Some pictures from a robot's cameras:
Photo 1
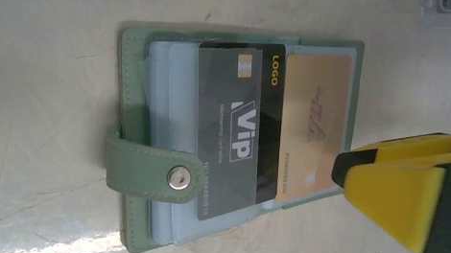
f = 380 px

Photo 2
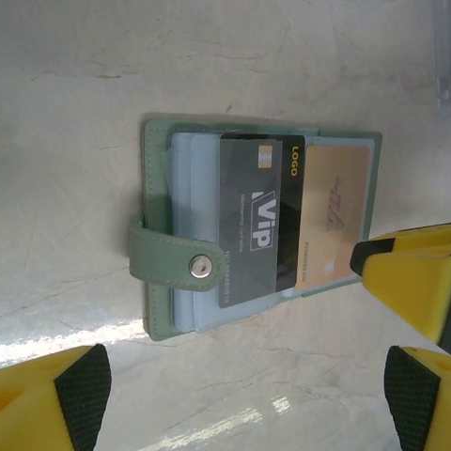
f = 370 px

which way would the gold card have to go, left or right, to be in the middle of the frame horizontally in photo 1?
left
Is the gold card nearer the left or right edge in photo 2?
right
